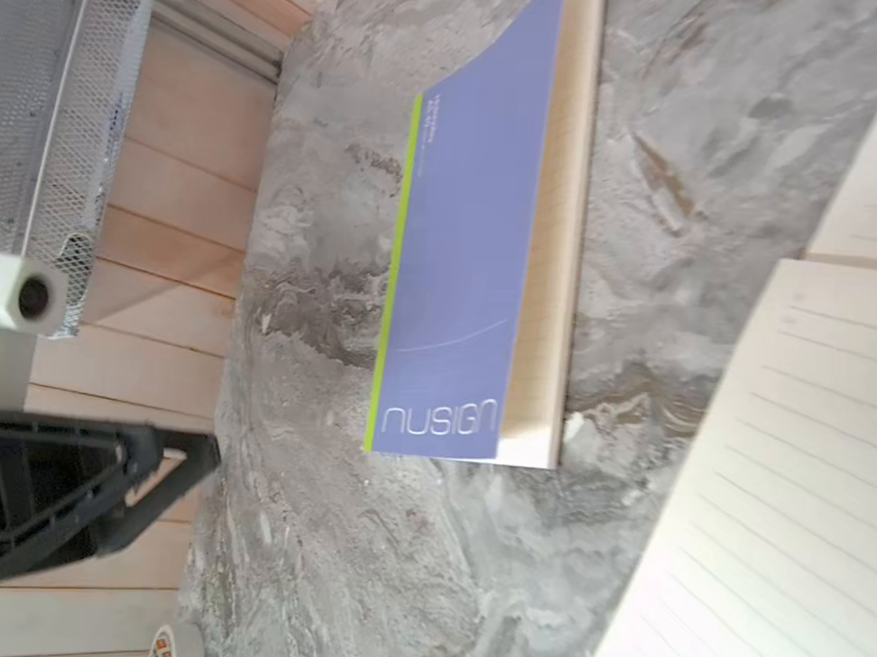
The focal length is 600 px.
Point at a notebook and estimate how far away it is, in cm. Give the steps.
Location: (495, 170)
Edge pixels: (461, 459), (506, 29)
Apparent size = √((506 − 461)² + (459 − 29)²) = 432 px
True size ≈ 22.1 cm
Distance from the camera = focal length × true size / apparent size = 600 × 22.1 / 432 = 30.7 cm
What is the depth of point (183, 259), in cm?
67.0
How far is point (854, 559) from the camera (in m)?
0.159
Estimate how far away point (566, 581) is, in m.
0.235
